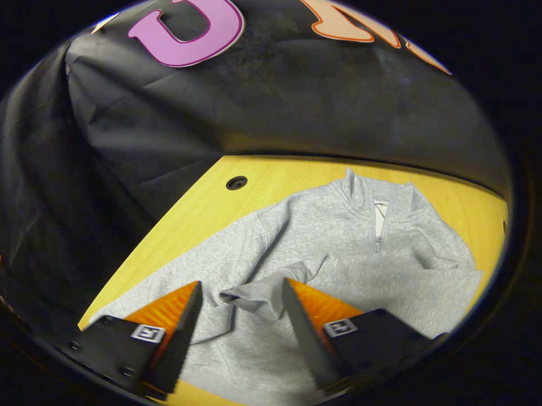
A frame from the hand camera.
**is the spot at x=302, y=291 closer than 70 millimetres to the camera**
No

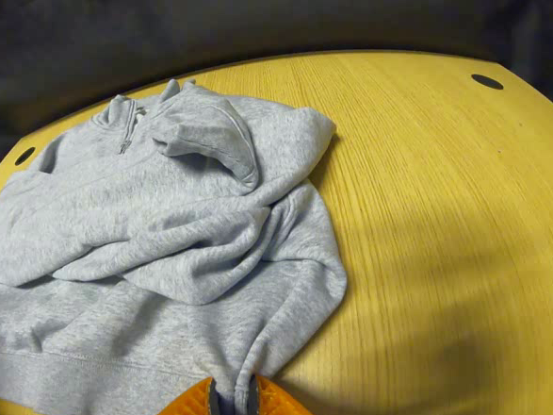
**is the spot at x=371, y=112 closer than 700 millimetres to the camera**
Yes

